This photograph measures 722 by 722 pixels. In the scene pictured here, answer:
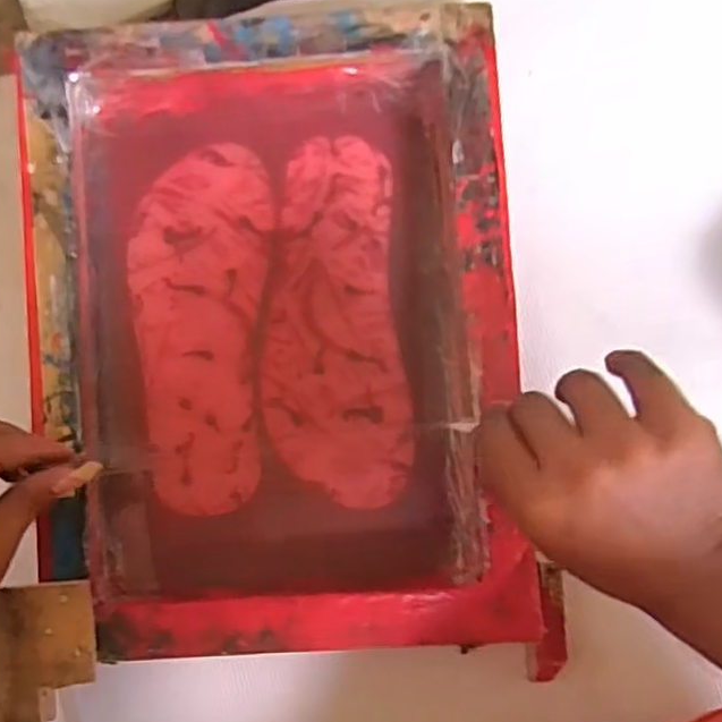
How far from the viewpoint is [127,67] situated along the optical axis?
495mm

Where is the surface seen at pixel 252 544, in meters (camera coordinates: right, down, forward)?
(-0.072, 0.122, 0.472)

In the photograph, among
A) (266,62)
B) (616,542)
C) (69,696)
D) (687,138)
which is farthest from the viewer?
(687,138)

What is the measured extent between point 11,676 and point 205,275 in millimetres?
287

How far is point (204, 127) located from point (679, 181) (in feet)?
1.05

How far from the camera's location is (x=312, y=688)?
487 millimetres

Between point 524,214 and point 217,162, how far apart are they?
0.699ft

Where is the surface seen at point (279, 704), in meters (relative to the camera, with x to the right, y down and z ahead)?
(-0.056, 0.238, 0.482)

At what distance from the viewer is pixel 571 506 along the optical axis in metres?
0.34

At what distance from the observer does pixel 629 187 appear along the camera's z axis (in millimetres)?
556

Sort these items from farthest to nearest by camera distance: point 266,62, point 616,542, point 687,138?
1. point 687,138
2. point 266,62
3. point 616,542

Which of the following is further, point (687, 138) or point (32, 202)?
point (687, 138)

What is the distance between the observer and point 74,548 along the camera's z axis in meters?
0.43

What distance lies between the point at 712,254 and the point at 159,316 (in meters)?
0.37

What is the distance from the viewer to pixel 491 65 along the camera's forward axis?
20.93 inches

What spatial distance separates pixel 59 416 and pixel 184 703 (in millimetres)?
214

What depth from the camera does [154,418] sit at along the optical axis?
0.48 m

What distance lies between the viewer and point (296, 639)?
43.6 centimetres

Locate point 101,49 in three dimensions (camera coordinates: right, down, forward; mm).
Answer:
(-170, -198, 494)

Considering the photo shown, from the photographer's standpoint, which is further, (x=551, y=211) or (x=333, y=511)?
(x=551, y=211)

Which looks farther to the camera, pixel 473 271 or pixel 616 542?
pixel 473 271

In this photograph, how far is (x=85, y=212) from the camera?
1.652ft

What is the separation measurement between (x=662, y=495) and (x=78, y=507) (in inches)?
12.67
